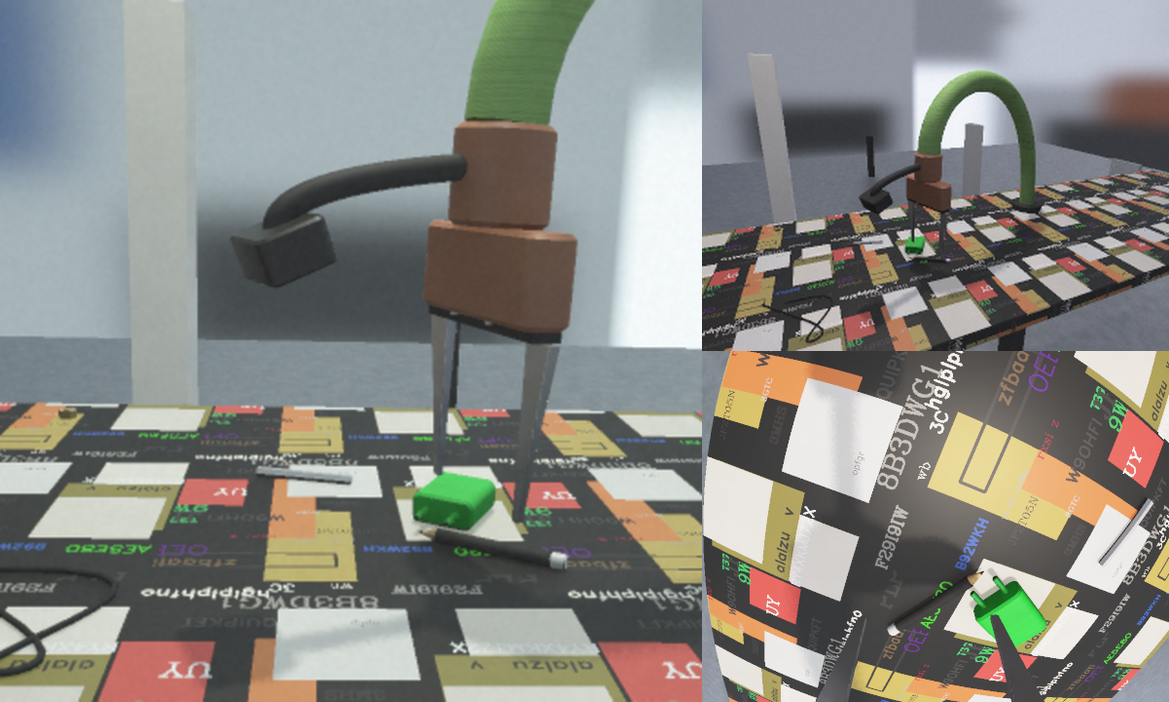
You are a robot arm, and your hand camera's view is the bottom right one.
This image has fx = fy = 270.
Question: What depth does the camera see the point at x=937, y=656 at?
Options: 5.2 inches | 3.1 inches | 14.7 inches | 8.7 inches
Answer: 8.7 inches

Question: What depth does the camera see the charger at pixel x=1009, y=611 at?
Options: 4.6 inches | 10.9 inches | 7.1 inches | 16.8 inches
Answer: 7.1 inches

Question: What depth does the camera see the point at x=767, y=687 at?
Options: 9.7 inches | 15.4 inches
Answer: 9.7 inches

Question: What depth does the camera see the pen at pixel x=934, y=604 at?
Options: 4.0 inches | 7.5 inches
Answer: 7.5 inches

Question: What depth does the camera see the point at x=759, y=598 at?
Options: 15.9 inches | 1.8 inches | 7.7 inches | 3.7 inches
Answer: 7.7 inches

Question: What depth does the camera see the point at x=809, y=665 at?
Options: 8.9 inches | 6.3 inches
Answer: 8.9 inches

